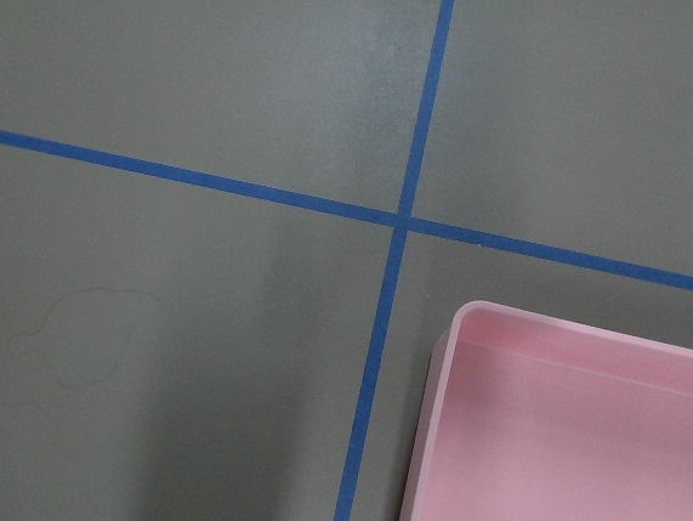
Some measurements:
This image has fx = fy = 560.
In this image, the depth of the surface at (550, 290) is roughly 39.9 centimeters.
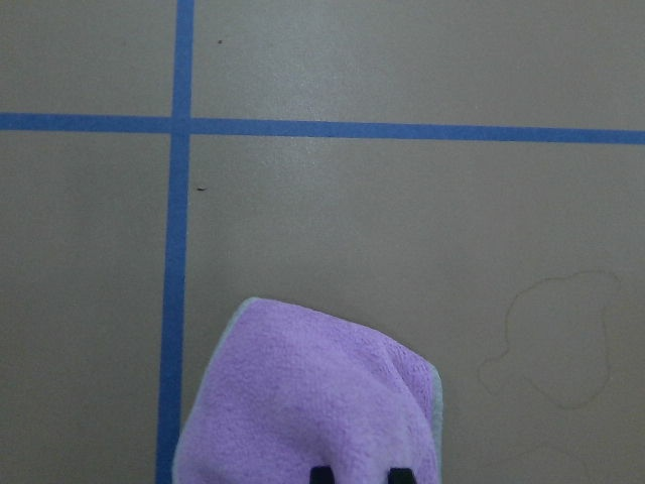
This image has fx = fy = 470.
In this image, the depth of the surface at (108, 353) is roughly 21.9 centimeters.
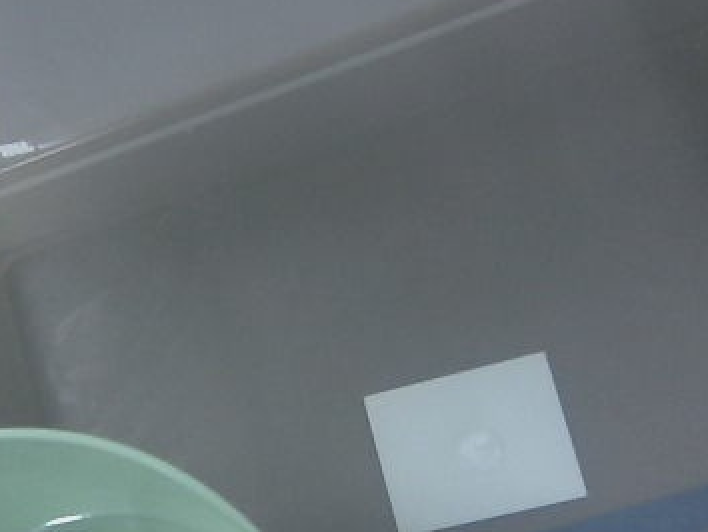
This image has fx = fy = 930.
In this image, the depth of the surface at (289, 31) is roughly 23.0 centimeters.
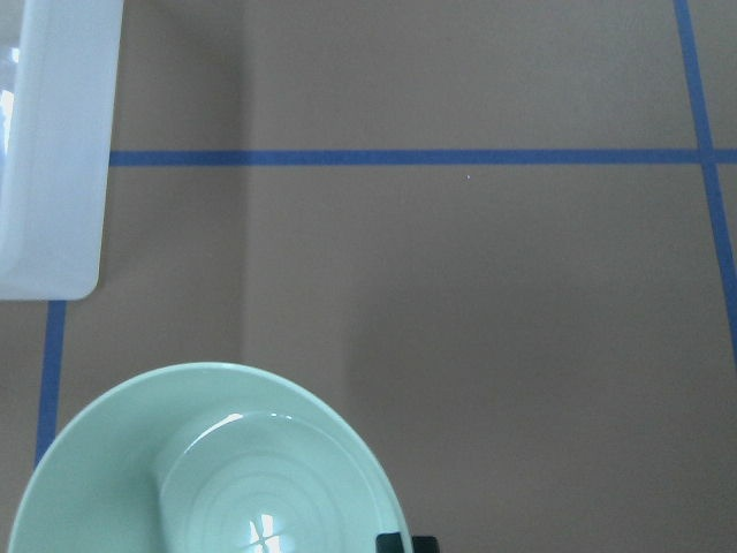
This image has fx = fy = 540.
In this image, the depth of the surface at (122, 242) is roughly 31.3 centimeters.
